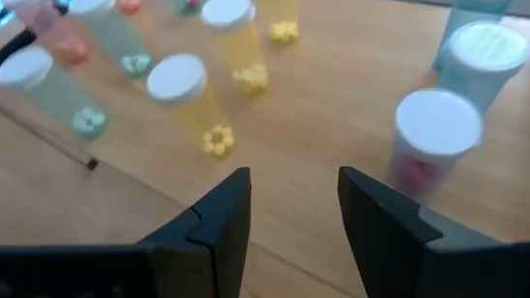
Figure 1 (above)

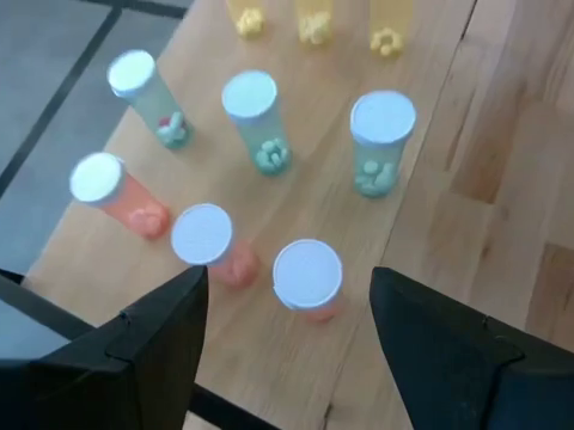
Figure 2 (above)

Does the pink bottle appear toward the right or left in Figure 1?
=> Left.
